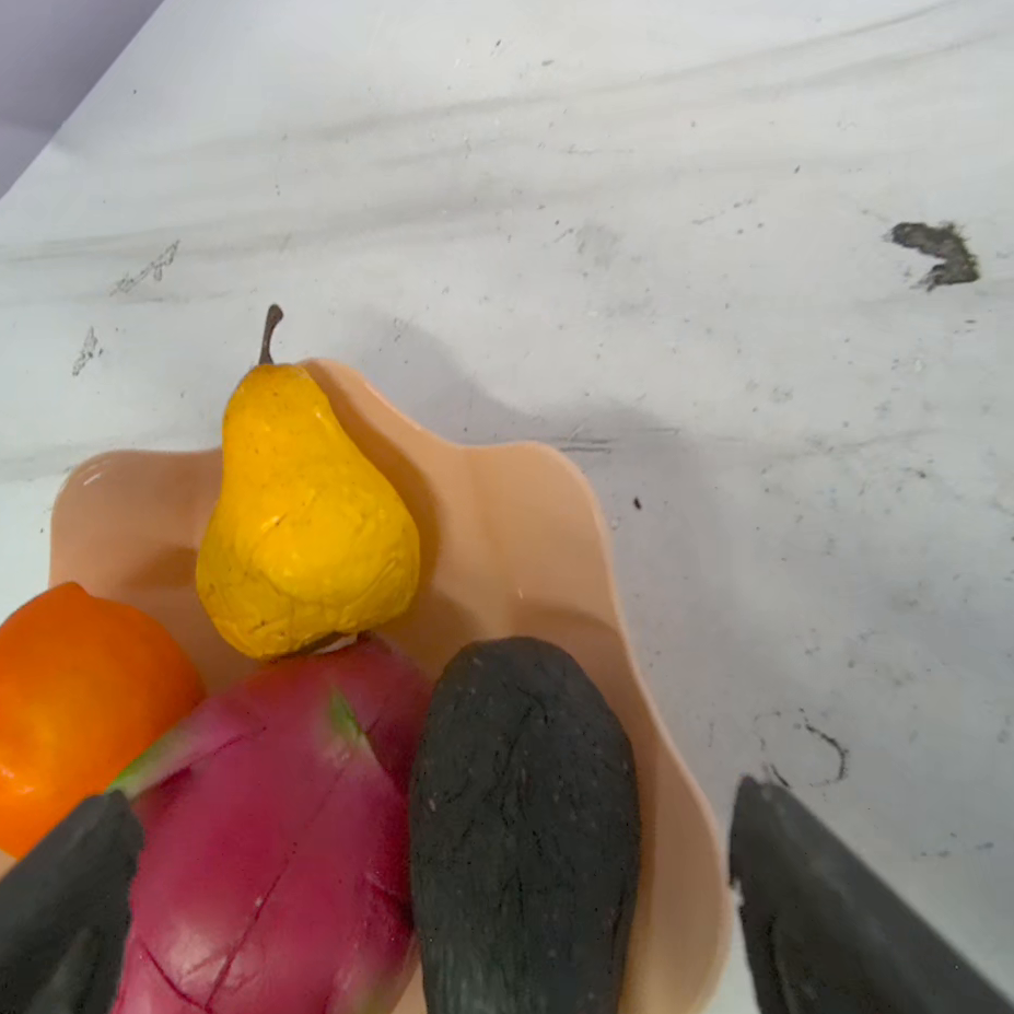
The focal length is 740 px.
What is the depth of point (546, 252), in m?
0.323
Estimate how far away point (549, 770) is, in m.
0.161
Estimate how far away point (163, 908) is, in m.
0.168
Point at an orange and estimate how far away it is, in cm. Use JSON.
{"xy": [76, 688], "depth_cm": 21.1}
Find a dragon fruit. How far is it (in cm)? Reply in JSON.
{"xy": [272, 921], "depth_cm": 16.4}
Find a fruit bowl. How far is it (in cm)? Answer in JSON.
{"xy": [505, 505], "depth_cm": 22.3}
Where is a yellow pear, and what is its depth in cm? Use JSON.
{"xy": [309, 560], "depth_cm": 20.6}
